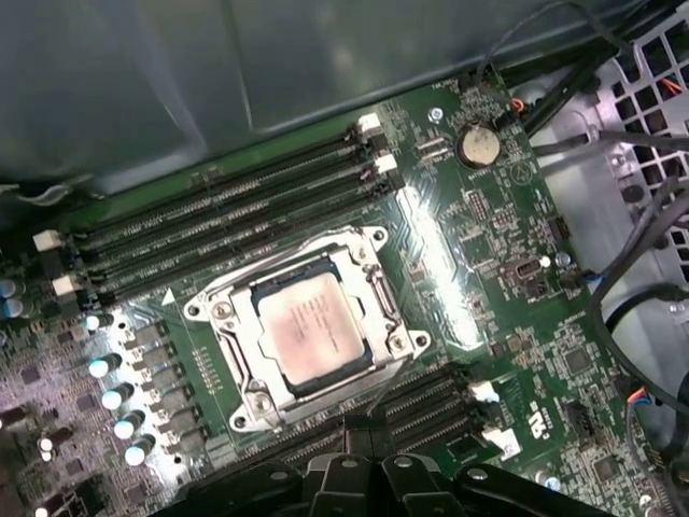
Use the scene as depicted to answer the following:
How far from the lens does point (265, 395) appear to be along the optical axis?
19.4cm

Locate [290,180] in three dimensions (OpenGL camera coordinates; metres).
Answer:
(-0.025, 0.039, -0.204)

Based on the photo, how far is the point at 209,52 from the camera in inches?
4.86

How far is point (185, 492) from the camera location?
0.189 metres

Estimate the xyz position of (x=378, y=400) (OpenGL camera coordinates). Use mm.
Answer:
(17, -66, -204)

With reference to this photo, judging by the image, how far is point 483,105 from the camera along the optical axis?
0.224 metres

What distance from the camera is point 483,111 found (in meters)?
0.223

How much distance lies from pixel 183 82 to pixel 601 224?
23.1cm

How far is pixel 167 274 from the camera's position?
7.63 inches

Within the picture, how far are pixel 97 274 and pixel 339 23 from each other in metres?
0.144

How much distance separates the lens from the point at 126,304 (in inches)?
7.60

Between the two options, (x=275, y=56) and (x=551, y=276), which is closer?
(x=275, y=56)

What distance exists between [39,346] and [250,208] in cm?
11.1

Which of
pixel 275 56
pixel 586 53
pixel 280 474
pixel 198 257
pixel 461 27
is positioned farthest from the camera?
pixel 586 53

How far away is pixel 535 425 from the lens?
0.218 metres

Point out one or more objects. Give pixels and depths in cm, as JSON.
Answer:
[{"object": "green motherboard", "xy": [474, 270], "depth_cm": 21.8}, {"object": "cpu cover", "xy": [228, 347], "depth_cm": 19.6}]

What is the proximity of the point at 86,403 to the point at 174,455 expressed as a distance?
45mm

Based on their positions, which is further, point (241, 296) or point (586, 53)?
point (586, 53)
